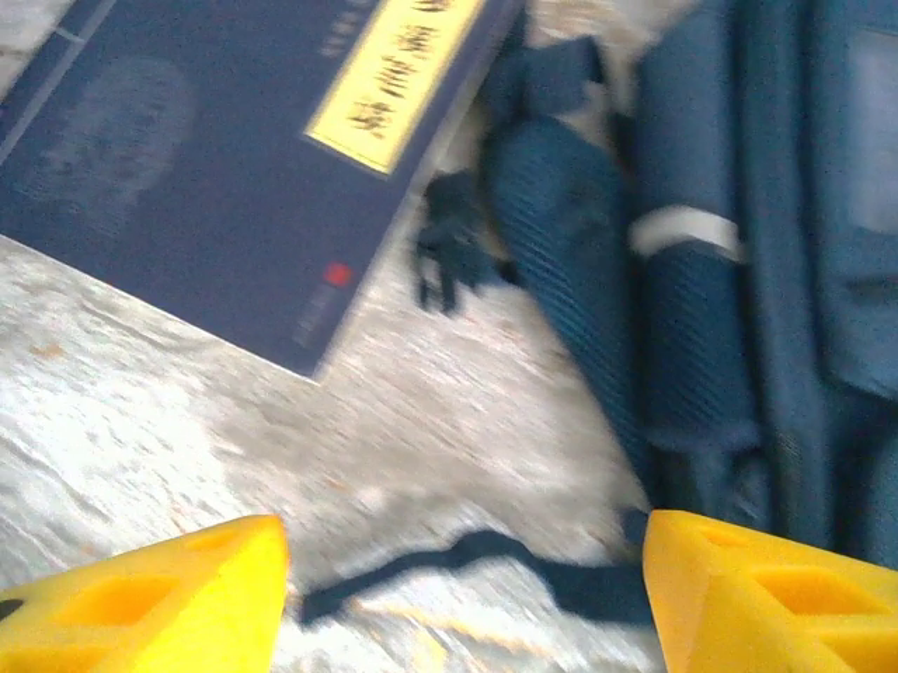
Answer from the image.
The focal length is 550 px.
Question: The backpack at x=758, y=281, relative to the gripper: left side or right side?
Answer: right

Question: tcp to the navy book at x=211, y=140 along the approach axis, how far
Answer in inches. A rough figure will do. Number only.
Answer: 5

Question: Give me the depth of the backpack at x=758, y=281. Answer in inches. A rough figure will do. Number only.
Answer: 8

Question: Give the distance from the end effector fingertips to the dark strap at x=481, y=543. Answer in inches. A rough figure will do. Number only.
Answer: 5

